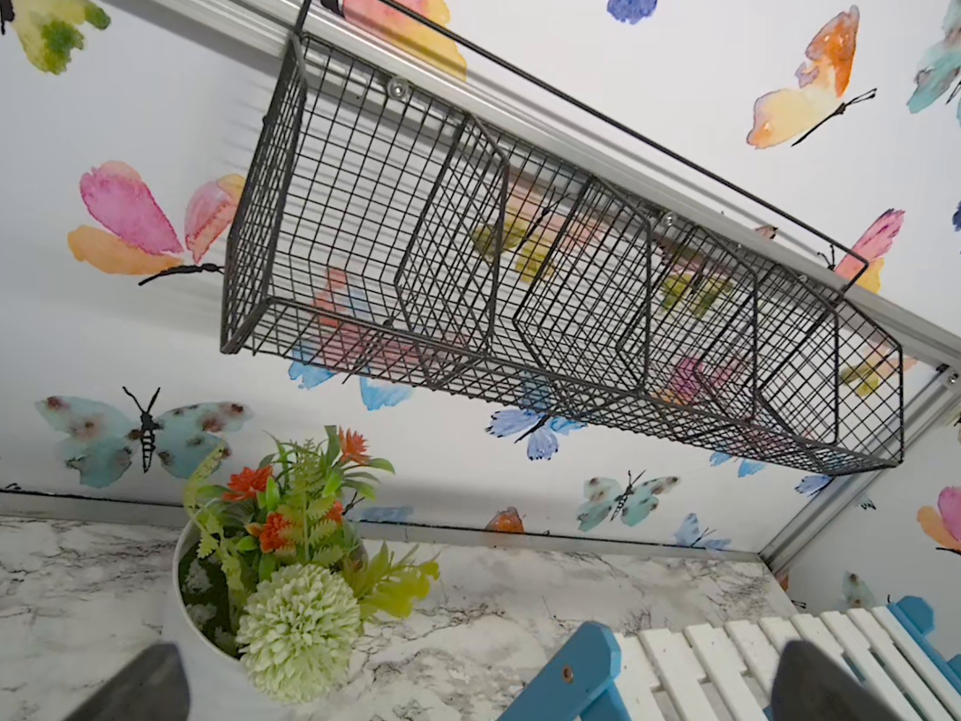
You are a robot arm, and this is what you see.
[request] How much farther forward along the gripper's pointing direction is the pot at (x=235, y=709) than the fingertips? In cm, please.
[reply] The pot at (x=235, y=709): 16.1 centimeters.
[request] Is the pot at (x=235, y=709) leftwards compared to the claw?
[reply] yes
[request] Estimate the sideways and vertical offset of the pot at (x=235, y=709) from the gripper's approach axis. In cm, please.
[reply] Go 14.2 centimeters left and 26.8 centimeters down.
